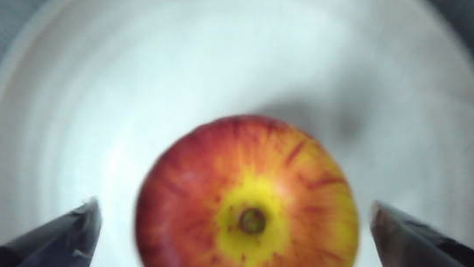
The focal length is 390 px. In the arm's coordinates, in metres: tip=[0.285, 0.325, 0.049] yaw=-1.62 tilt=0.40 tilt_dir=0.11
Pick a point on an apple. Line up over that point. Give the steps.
Apple: pixel (248, 223)
Where the gripper would land: (237, 212)
Offset right in the picture ≈ 0.004 m
Offset up in the picture ≈ 0.002 m
Picture right, in the arm's axes = (cos(yaw), sin(yaw)) = (cos(-1.62), sin(-1.62)) = (-0.049, -0.999)
Picture up, in the arm's axes = (-sin(yaw), cos(yaw)) = (0.999, -0.049)
Move = offset right * picture right + offset up * picture up = 0.004 * (-0.049, -0.999) + 0.002 * (0.999, -0.049) = (0.002, -0.004) m
New position = tip + move = (0.285, 0.325) + (0.002, -0.004) = (0.287, 0.321) m
Distance to move = sqrt(0.002^2 + (-0.004)^2) = 0.004 m
Lined up already (within 0.02 m)? 0.004 < 0.02, so yes
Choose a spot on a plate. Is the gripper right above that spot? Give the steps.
Plate: pixel (58, 85)
Where the gripper would land: (237, 212)
Offset right in the picture ≈ -0.074 m
Offset up in the picture ≈ 0.045 m
Picture right, in the arm's axes = (cos(yaw), sin(yaw)) = (cos(-1.62), sin(-1.62)) = (-0.049, -0.999)
Picture up, in the arm's axes = (-sin(yaw), cos(yaw)) = (0.999, -0.049)
Move = offset right * picture right + offset up * picture up = -0.074 * (-0.049, -0.999) + 0.045 * (0.999, -0.049) = (0.049, 0.072) m
New position = tip + move = (0.285, 0.325) + (0.049, 0.072) = (0.334, 0.397) m
Distance to move = sqrt(0.049^2 + 0.072^2) = 0.087 m
Lined up (within 0.02 m)? 0.087 >= 0.02, so no
